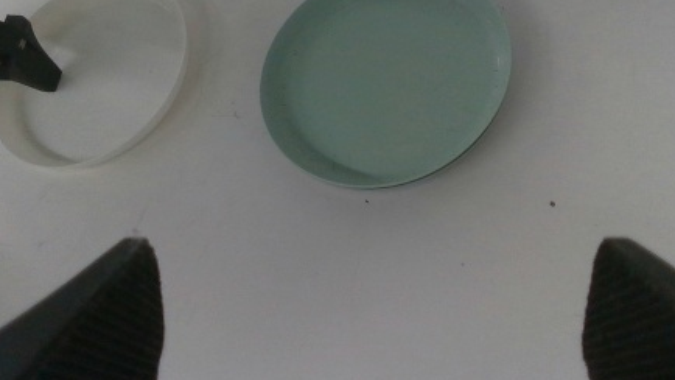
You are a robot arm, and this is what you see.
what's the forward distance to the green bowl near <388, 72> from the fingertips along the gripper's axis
Roughly 15.8 inches ahead of the tips.
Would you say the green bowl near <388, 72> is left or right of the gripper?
Right for the green bowl near <388, 72>.
